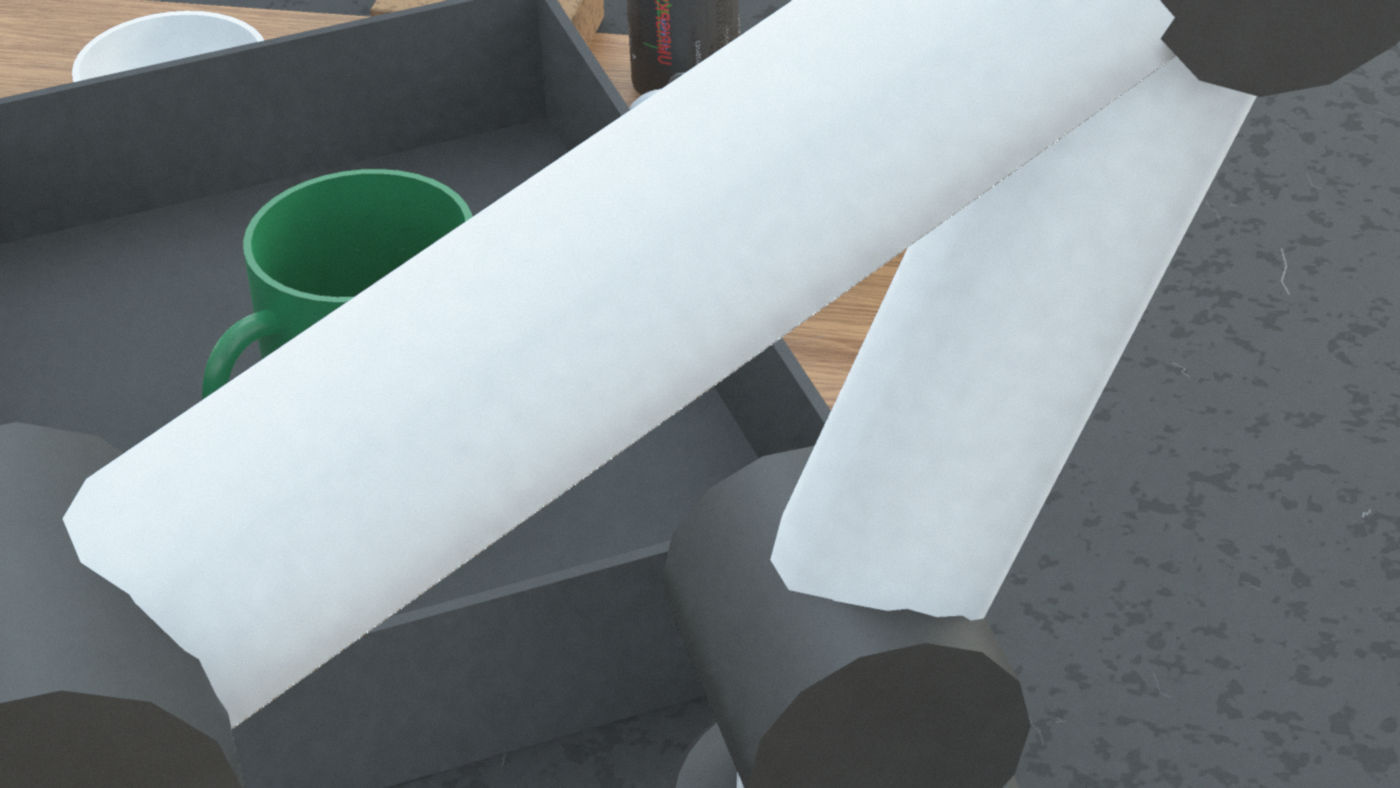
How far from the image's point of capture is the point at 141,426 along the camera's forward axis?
124.0 cm

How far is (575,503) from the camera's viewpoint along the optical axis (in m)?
1.19

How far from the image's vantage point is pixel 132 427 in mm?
1240

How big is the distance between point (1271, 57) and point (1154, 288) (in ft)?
0.33

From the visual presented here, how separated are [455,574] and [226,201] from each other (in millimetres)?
291

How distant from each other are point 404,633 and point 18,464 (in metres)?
0.32

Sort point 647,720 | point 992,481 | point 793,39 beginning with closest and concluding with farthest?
1. point 793,39
2. point 992,481
3. point 647,720

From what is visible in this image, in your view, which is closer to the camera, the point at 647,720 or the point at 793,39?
the point at 793,39

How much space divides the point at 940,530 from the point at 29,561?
0.31 meters

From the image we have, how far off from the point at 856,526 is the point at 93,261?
540mm

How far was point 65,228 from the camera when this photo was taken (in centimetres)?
135.6

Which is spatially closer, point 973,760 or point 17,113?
point 973,760

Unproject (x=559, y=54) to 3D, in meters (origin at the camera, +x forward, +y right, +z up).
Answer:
(1.361, -0.064, 0.155)

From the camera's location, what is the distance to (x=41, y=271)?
133.1 centimetres

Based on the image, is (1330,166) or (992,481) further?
(1330,166)

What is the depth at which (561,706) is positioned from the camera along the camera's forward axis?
3.552 ft

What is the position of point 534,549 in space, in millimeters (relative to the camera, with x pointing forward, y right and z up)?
(1170, -65, -61)

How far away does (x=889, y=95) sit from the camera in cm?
76.2

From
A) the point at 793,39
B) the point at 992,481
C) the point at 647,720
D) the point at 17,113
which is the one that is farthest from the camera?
the point at 17,113

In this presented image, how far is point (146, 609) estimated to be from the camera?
2.314 feet

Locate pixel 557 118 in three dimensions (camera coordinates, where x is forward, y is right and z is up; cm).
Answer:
(139.5, -6.7, 12.9)

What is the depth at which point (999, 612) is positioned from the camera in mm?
1137

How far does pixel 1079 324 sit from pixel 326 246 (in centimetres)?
44.6
